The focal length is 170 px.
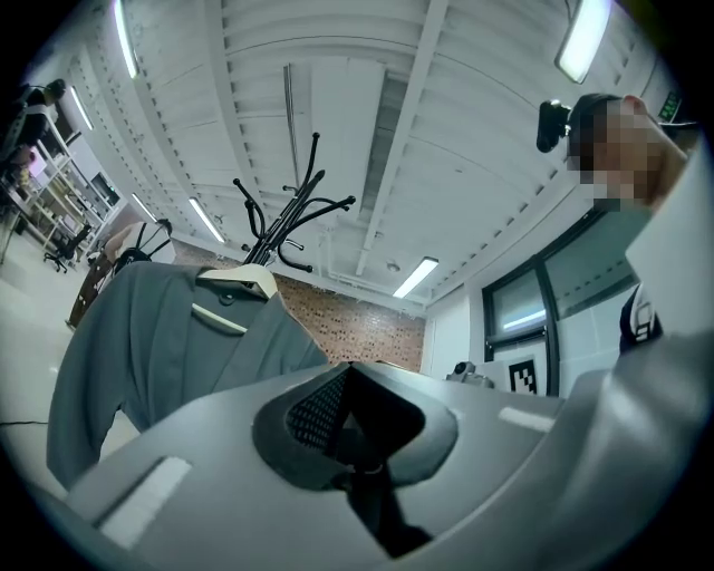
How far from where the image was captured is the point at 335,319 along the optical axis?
318.5cm

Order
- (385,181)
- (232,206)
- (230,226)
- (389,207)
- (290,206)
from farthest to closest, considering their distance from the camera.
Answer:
(230,226) > (232,206) > (389,207) > (385,181) > (290,206)

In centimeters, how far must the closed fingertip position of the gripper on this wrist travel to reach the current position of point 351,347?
308.5

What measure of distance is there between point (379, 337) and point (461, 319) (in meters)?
1.489

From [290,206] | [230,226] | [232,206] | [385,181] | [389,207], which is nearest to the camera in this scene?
[290,206]

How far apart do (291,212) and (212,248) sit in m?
4.614

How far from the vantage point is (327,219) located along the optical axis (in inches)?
73.63

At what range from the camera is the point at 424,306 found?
3.348m

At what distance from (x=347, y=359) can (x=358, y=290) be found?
4.503 ft

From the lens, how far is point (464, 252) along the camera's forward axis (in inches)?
83.92

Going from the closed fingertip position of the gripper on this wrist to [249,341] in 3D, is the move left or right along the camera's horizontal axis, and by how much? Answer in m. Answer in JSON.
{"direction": "left", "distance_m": 0.190}

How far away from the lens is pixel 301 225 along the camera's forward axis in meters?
2.624

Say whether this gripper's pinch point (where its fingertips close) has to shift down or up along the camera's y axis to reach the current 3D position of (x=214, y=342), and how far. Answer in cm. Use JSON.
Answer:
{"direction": "down", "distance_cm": 5.4}

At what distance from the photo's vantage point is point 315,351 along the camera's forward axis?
34.7 cm

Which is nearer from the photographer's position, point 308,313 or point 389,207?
point 389,207

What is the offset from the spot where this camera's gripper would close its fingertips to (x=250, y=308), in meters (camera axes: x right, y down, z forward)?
(-0.215, 0.000, 0.205)

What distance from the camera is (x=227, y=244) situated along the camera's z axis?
3.634m

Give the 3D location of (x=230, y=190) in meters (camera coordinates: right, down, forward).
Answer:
(-1.987, -1.526, 2.219)

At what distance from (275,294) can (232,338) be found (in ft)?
0.402

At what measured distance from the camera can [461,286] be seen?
2.457 m

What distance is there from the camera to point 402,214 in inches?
76.16

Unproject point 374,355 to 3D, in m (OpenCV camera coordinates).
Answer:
(0.424, 1.342, 2.949)

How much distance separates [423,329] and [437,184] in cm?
270.7

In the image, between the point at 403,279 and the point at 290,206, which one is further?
the point at 403,279

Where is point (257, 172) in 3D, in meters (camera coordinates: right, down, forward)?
(-1.262, -1.486, 1.855)

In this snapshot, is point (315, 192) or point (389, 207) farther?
point (389, 207)

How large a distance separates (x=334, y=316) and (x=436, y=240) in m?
2.225
